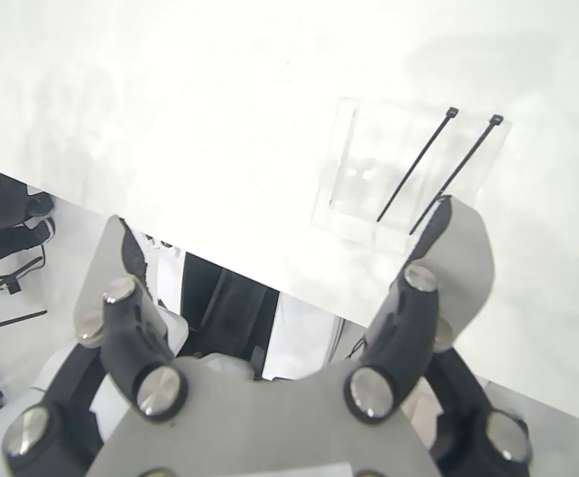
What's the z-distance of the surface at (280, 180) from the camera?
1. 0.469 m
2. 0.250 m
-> 2. 0.250 m
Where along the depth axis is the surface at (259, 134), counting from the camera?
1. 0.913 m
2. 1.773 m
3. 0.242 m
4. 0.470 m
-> 3. 0.242 m
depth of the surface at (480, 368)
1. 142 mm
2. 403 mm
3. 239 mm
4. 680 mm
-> 3. 239 mm
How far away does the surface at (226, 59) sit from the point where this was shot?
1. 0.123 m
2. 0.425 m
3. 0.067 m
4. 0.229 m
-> 4. 0.229 m
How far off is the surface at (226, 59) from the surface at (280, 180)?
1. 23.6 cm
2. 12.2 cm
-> 2. 12.2 cm
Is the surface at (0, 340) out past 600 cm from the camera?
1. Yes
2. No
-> 2. No
